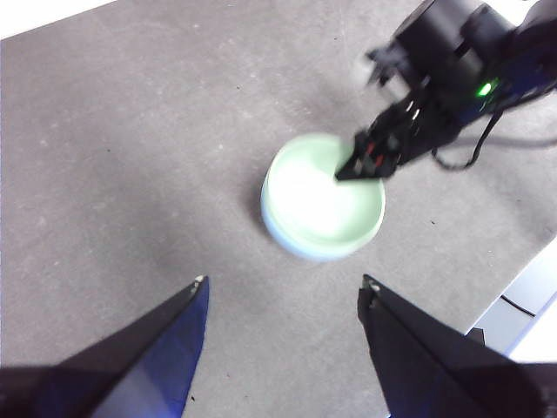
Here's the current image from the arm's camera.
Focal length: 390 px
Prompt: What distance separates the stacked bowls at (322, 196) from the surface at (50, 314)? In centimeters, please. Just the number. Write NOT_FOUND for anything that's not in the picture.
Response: 34.4

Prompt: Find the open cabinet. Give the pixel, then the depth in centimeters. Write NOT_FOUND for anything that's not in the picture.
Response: NOT_FOUND

